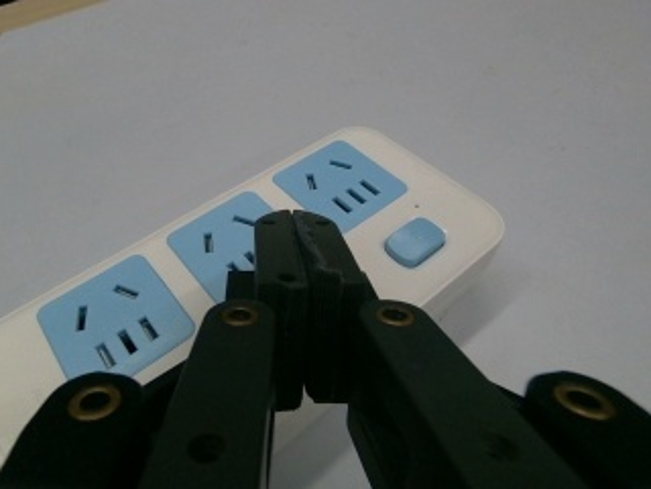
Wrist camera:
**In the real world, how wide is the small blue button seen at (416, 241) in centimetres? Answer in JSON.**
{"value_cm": 1.2}

